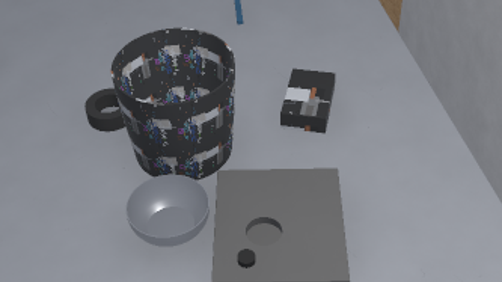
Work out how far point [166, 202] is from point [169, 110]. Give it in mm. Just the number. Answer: 105
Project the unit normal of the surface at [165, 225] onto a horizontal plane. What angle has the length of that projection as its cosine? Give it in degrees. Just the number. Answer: 90
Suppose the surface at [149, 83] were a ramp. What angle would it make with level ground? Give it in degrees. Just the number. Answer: 86
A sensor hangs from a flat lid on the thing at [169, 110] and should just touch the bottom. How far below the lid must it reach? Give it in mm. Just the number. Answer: 113
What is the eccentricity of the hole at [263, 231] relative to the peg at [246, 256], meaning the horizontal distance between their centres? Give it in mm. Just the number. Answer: 38
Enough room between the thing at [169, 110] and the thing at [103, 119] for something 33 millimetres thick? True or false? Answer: False
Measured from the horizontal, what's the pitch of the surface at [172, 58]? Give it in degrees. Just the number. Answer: 86
